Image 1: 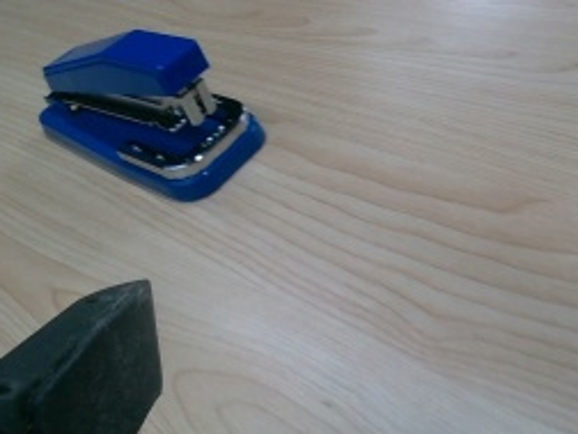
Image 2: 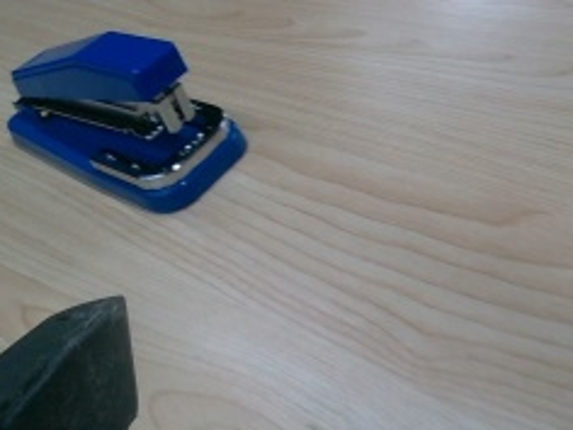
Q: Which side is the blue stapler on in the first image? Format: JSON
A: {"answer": "left"}
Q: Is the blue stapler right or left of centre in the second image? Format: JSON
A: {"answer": "left"}
